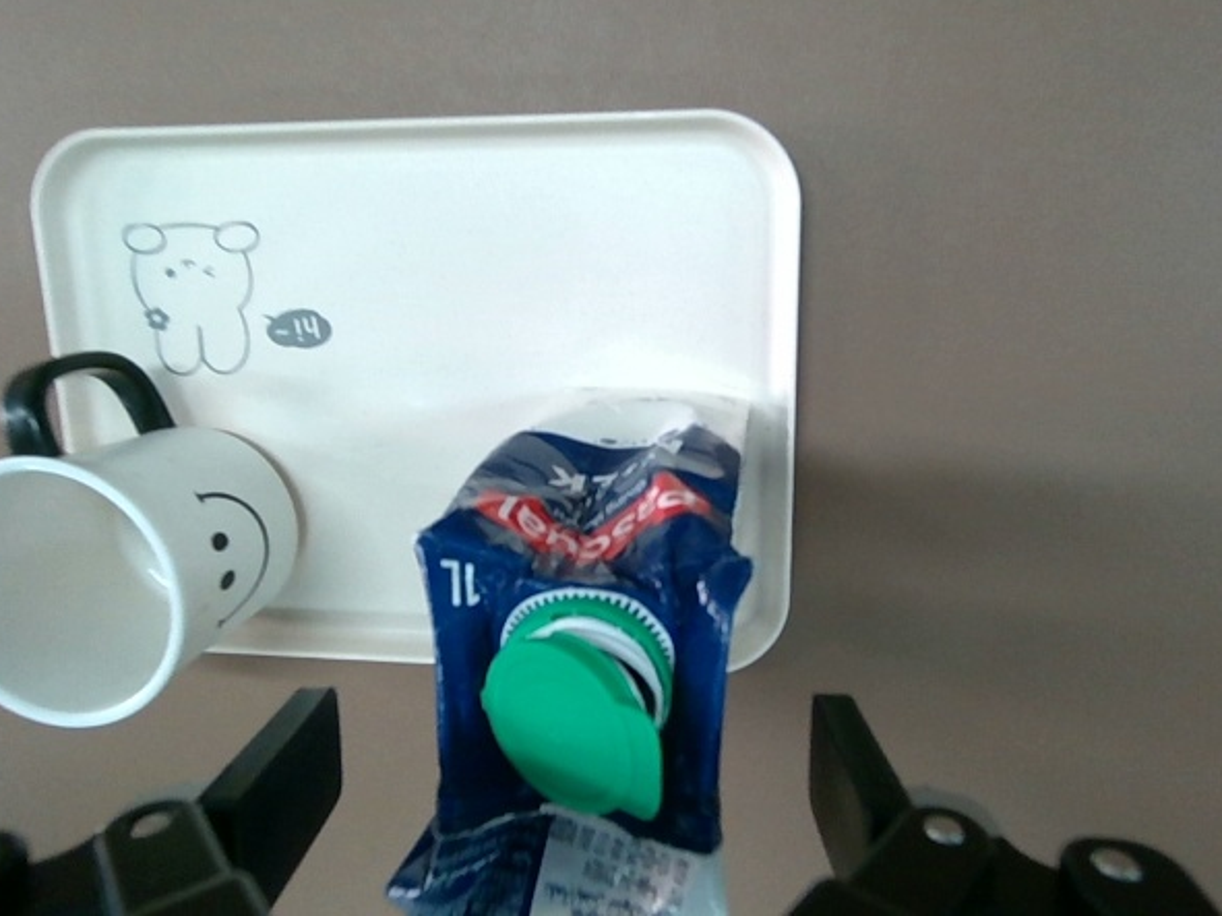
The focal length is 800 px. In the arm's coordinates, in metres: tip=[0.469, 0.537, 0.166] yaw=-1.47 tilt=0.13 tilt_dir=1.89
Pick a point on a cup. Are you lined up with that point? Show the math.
Cup: at (123, 553)
Going straight down, the gripper lands at: (583, 714)
Error right in the picture ~ -0.220 m
Error up in the picture ~ -0.015 m, ignoring height (the point only appears above the landing spot because of the viewpoint)
Picture right, in the arm's axes = (cos(yaw), sin(yaw)) = (cos(-1.47), sin(-1.47)) = (0.101, -0.995)
Picture up, in the arm's axes = (-sin(yaw), cos(yaw)) = (0.995, 0.101)
Move = error right * picture right + error up * picture up = -0.220 * (0.101, -0.995) + (-0.015) * (0.995, 0.101) = (-0.037, 0.217) m
Goal = tip + move = (0.469, 0.537) + (-0.037, 0.217) = (0.432, 0.754) m
Length of the move = sqrt((-0.037)**2 + 0.217**2) = 0.220 m
Lined up (within 0.02 m)? 0.220 >= 0.02, so no
